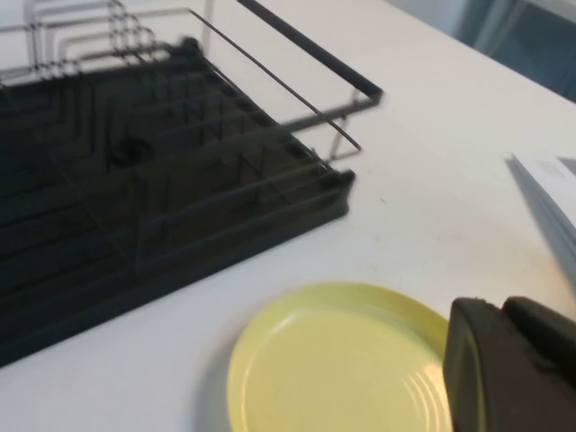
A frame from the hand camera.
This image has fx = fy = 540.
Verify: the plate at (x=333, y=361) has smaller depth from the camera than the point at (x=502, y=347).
No
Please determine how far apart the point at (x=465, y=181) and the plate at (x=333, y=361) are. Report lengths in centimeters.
26.8 cm
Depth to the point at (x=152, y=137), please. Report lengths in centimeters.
53.2 cm
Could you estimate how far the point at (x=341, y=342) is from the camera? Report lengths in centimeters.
38.6 cm
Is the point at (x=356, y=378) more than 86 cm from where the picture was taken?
No
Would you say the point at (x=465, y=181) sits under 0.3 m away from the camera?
No
